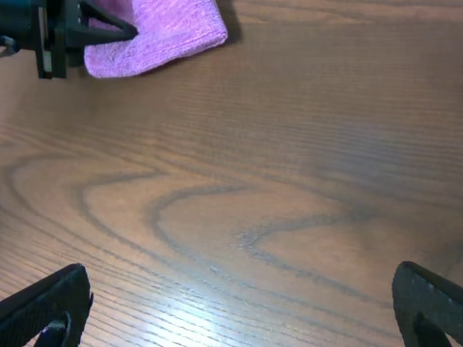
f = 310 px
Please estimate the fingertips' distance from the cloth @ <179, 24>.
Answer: Looks like 30.7cm.
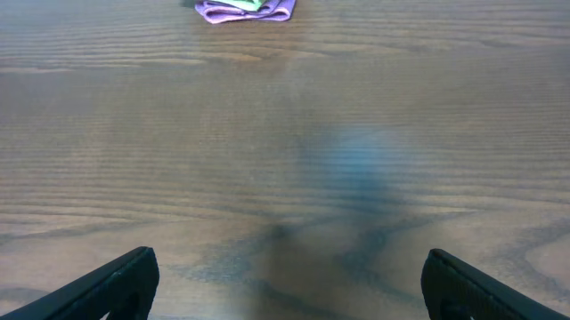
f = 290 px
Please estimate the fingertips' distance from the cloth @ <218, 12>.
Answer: Looks like 33.6cm.
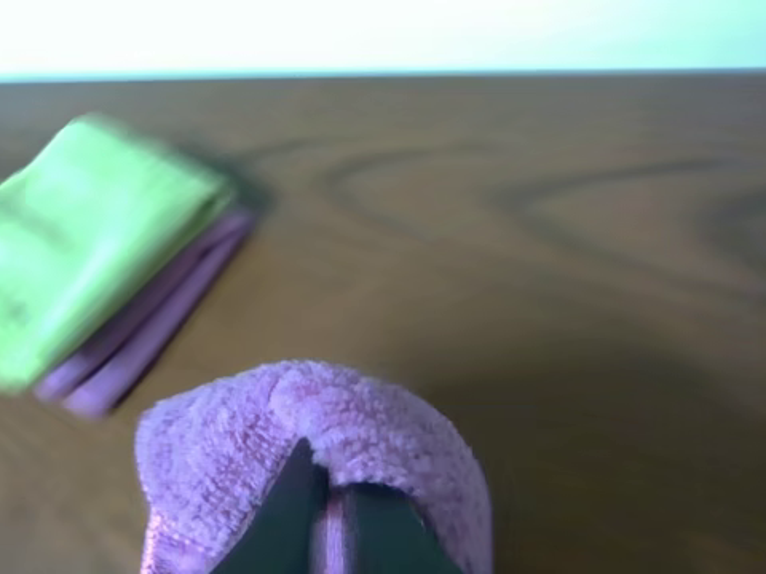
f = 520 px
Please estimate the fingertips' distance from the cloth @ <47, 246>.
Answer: Looks like 26.0cm.
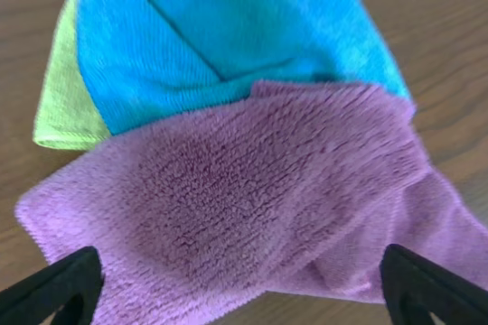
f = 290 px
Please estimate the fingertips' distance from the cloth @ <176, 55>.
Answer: Looks like 10.1cm.
